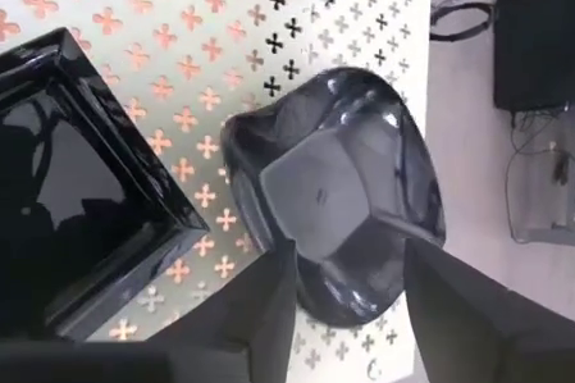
Query: What horizontal-and-vertical displacement aligns the gripper with the square plate located at (30, 188) in inches? Digits only. Use signs: + is right and down.
Result: (-3.2, -0.7)
